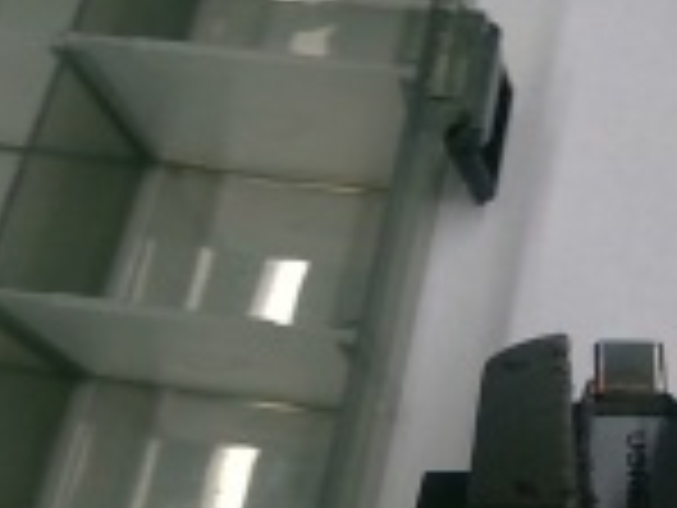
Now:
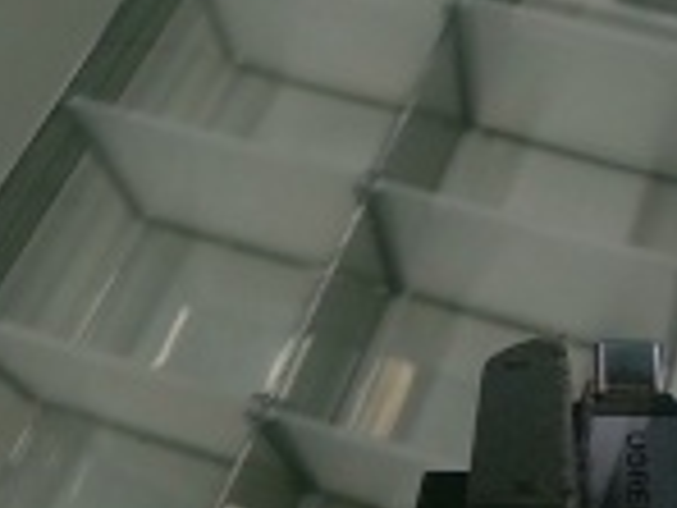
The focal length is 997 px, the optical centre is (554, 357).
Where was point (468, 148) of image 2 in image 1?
[154, 187]
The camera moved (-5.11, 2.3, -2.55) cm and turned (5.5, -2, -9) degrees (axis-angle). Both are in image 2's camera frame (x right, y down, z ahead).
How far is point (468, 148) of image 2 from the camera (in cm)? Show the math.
Match in image 1: (154, 187)
Lens distortion: small
With the camera's turn undone = (154, 187) rotated by (-5.5, 2, 9) degrees = (222, 229)
Parallax in x = 222 - 468 = -246 px
Pixels from centre = 222 - 554 = -332 px
Depth = (focal length * move right - pixels from centre * move ahead) / parallax = (997 * (-5.11) - (-332) * (-2.55)) / (-246) = (-5094.67 - 846.6) / (-246) = -5941.27 / (-246) = 24.2 cm
